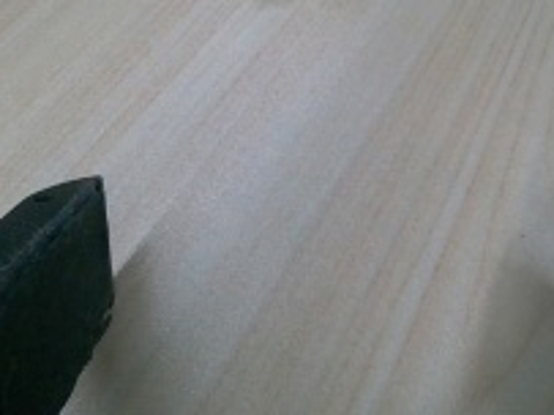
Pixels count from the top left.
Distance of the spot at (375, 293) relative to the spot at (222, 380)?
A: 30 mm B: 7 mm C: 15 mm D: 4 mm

A

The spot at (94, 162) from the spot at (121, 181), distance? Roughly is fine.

7 mm

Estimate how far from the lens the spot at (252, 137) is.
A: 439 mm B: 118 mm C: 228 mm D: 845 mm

B

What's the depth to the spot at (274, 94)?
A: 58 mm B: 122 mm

B

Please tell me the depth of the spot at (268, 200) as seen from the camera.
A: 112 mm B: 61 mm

A

